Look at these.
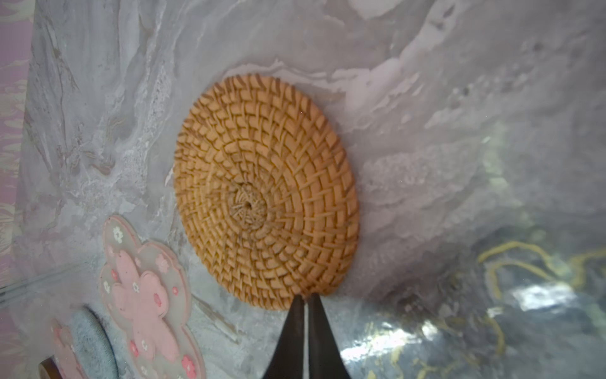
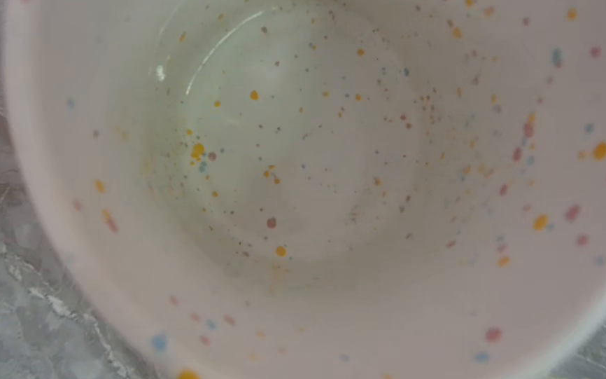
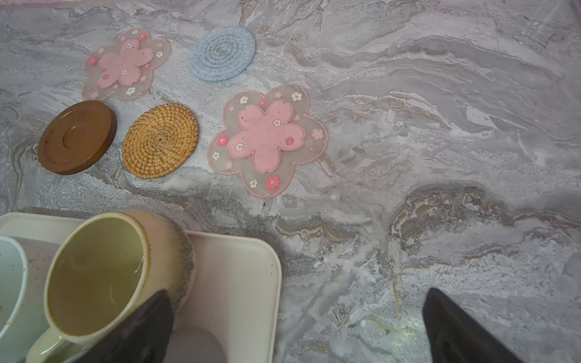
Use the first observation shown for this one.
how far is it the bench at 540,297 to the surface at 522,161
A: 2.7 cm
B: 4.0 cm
B
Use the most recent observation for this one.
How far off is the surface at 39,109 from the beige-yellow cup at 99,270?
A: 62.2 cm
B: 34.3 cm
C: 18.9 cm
B
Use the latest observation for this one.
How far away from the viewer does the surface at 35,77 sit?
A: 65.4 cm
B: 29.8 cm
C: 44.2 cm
C
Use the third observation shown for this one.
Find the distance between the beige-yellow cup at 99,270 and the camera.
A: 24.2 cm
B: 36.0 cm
A
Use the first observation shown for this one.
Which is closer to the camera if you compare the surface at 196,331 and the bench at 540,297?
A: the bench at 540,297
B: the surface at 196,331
A
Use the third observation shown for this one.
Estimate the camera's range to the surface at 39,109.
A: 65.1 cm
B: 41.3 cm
B
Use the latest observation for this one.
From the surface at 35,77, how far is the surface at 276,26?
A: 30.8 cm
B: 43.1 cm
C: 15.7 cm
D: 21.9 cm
B
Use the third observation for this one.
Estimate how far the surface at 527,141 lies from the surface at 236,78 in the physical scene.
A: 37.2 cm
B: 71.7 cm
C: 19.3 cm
A
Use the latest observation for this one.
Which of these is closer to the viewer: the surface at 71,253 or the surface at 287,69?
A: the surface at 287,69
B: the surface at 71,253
B
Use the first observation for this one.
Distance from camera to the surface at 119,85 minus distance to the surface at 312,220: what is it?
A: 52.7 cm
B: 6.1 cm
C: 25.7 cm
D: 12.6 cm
B
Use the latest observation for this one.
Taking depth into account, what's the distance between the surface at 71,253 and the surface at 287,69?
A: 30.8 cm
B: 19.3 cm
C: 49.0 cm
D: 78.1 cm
A
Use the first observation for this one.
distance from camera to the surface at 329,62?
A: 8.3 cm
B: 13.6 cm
A
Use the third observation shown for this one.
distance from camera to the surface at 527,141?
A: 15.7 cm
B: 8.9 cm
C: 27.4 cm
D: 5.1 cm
C
